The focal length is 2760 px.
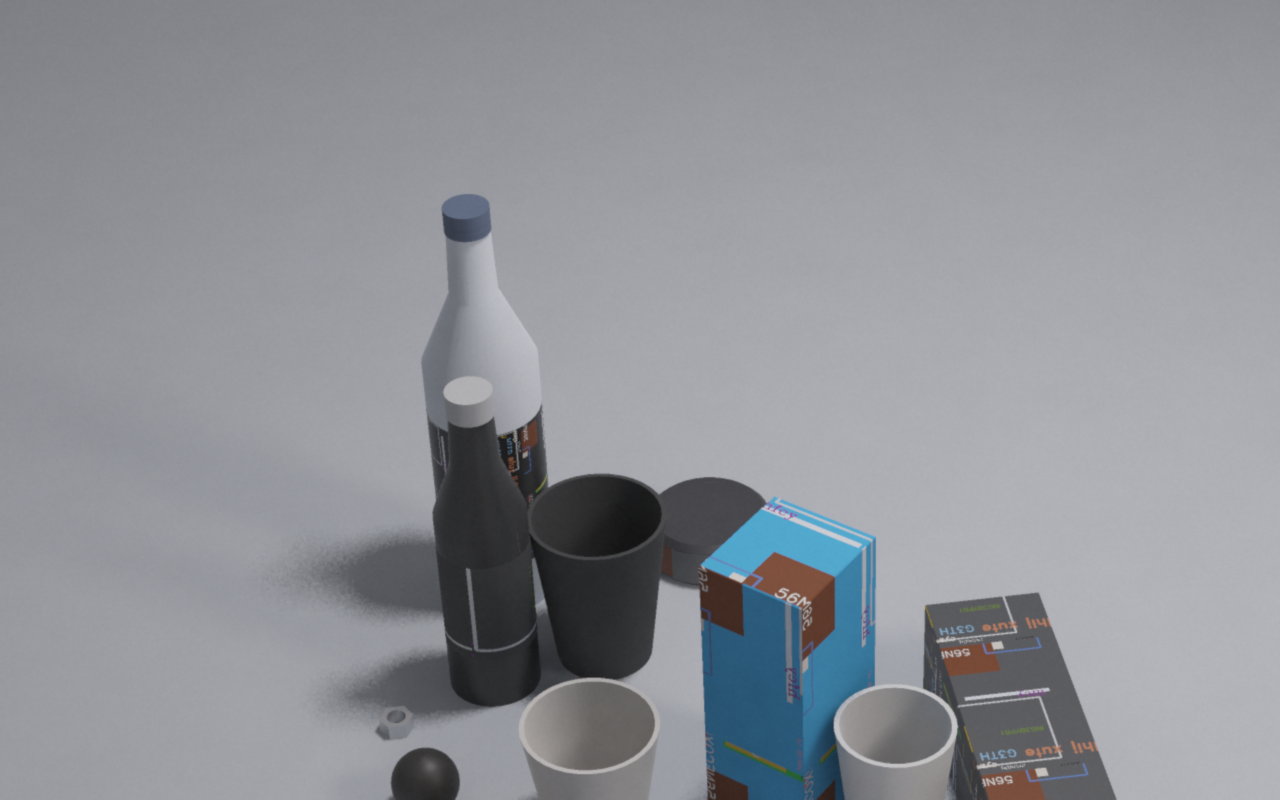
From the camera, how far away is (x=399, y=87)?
2.472 meters

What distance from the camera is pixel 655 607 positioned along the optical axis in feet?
5.907

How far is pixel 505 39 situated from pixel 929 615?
0.973 meters

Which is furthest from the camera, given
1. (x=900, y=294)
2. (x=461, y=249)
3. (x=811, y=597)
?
(x=900, y=294)

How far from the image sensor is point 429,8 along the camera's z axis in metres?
2.593

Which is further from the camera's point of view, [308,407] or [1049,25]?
[1049,25]

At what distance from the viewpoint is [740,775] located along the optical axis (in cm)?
166.5

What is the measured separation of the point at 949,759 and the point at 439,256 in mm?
786

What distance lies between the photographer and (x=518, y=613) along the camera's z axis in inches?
69.23

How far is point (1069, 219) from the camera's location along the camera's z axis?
2244 millimetres

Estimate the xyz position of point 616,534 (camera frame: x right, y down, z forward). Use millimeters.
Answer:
(-16, 89, 1823)

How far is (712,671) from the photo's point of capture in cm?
163.1

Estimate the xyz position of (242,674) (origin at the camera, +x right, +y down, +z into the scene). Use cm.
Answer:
(-26.4, 18.2, 183.0)

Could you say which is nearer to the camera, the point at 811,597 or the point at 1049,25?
the point at 811,597

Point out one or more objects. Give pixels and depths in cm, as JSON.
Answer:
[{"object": "nut", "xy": [394, 717], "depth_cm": 178.3}, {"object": "bottle", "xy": [484, 558], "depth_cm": 172.2}]

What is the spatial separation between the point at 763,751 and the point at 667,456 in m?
0.407

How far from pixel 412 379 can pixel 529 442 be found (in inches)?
12.50

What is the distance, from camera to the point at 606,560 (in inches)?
68.27
